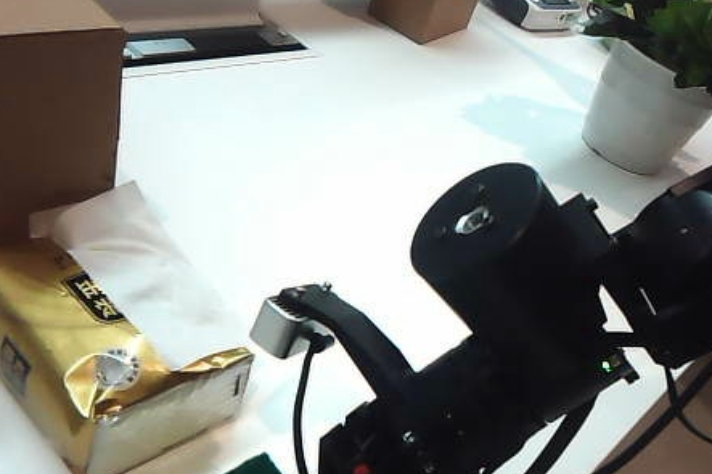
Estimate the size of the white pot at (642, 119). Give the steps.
Actual size ≈ 13.2 cm
Edges: (612, 163), (668, 71)
Apparent size = √((668 - 612)² + (163 - 71)²) = 108 px
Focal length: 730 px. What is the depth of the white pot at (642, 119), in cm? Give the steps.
Depth = focal length · actual size / apparent size = 730 · 13.2 / 108 = 89.2 cm
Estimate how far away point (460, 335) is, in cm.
58.0
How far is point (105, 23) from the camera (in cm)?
37.4
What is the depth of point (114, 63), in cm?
38.7
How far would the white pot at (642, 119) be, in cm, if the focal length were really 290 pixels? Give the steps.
Depth = focal length · actual size / apparent size = 290 · 13.2 / 108 = 35.4 cm
